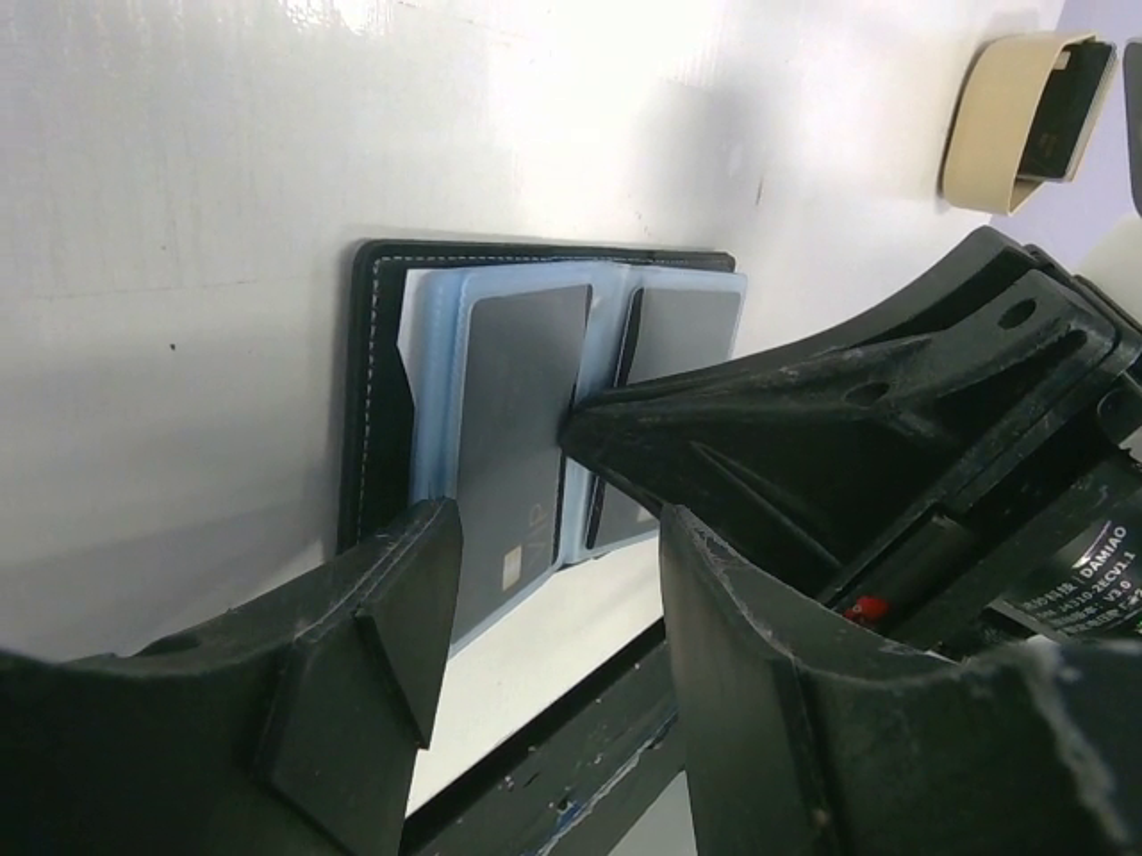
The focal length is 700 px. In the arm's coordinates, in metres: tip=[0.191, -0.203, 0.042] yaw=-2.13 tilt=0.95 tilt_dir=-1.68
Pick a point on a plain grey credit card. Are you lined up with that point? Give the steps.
Plain grey credit card: pixel (525, 337)
Going straight down, the gripper lands at: (461, 465)
Offset right in the picture ≈ 0.024 m
Offset up in the picture ≈ 0.024 m
Picture right, in the arm's axes = (cos(yaw), sin(yaw)) = (cos(-2.13), sin(-2.13)) = (-0.531, -0.848)
Picture up, in the arm's axes = (-sin(yaw), cos(yaw)) = (0.848, -0.531)
Move = offset right · picture right + offset up · picture up = 0.024 · (-0.531, -0.848) + 0.024 · (0.848, -0.531) = (0.008, -0.033) m
Target = tip + move = (0.191, -0.203) + (0.008, -0.033) = (0.199, -0.236) m
Distance to move = √(0.008² + (-0.033)²) = 0.034 m
Lined up (within 0.02 m)? 0.034 ≥ 0.02, so no
